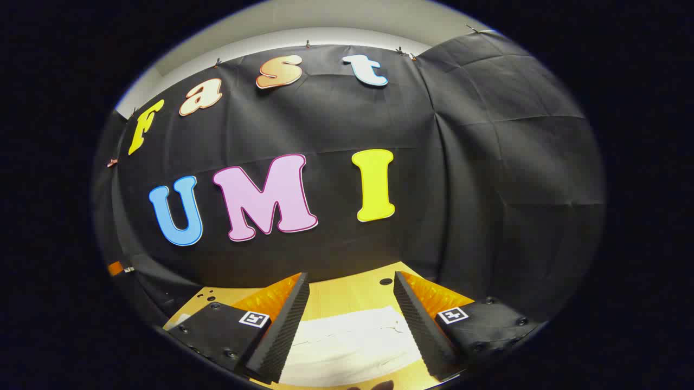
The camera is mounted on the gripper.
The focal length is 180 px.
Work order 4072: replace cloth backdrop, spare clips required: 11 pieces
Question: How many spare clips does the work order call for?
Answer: 11 pieces

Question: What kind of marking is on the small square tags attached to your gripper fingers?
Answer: Black-and-white fiducial marker patterns

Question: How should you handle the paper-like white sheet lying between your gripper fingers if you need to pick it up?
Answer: Gently, by an edge, without creasing it

Question: Are the camera and pixel 233,244 more than 120cm apart? (Y/N)
Answer: N

Question: Find the distance between the tabletop near 347,295 and the camera.
Answer: approximately 59.8cm

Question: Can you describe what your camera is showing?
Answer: A round fisheye view shows my two gripper fingers over a light wooden table with a white sheet on it, in front of a black cloth backdrop with colourful letters spelling "Fast UMI".

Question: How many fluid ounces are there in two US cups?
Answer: Two US cups equal 16 US fluid ounces.

